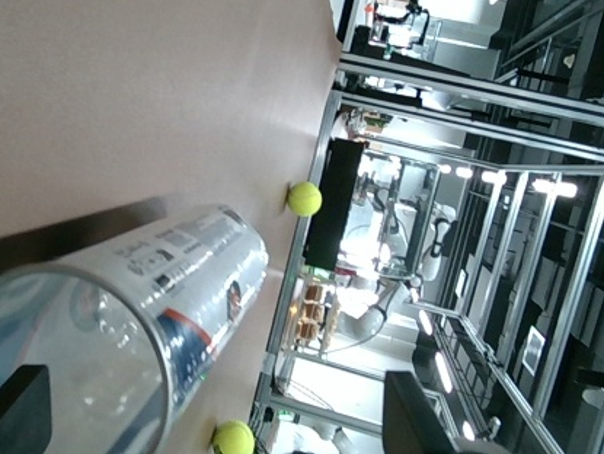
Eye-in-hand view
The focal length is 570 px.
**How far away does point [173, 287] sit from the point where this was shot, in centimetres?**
20.2 cm.

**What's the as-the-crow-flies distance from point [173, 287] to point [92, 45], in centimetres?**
10.2 cm.

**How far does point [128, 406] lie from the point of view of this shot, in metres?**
0.212 m.

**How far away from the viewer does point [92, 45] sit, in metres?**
0.214 m.

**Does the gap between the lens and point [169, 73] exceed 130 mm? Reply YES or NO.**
YES.

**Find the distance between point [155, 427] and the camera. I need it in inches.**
7.9 in.

